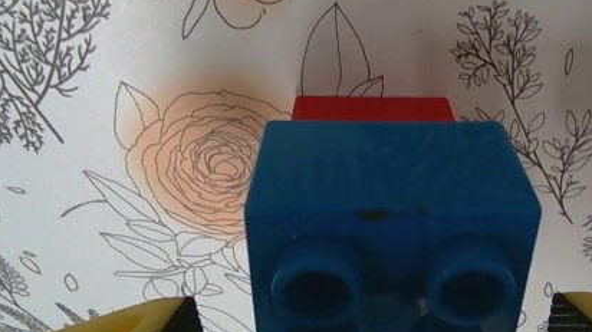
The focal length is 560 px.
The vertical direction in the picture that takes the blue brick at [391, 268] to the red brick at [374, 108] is up.
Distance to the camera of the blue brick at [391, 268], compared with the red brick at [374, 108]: closer.
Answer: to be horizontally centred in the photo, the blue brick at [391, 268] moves left.
